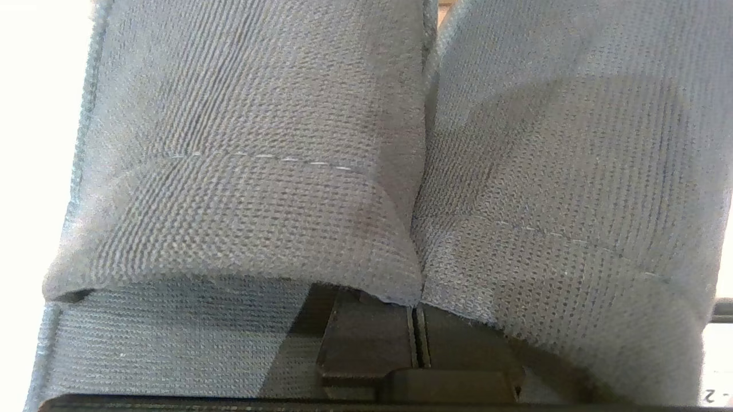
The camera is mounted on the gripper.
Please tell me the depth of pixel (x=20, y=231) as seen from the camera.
About 635 millimeters from the camera.
